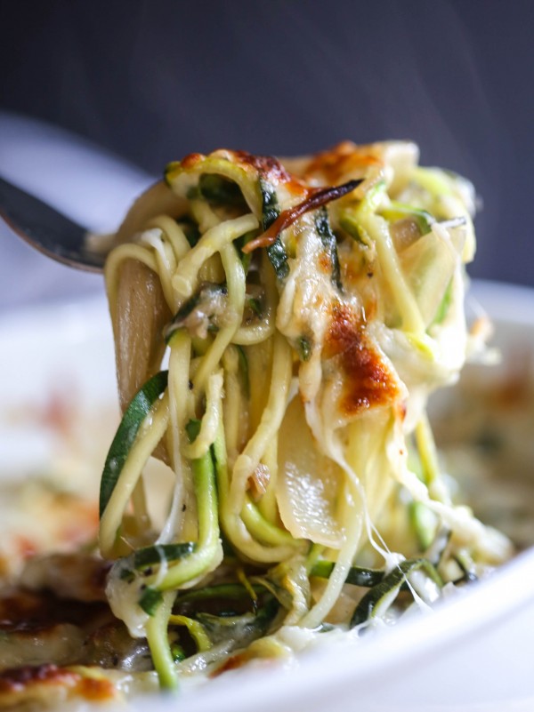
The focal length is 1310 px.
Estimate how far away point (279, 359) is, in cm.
24.2
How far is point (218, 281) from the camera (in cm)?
24.2
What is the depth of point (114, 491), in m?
0.24
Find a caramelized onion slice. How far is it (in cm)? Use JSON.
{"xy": [307, 482], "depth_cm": 24.7}
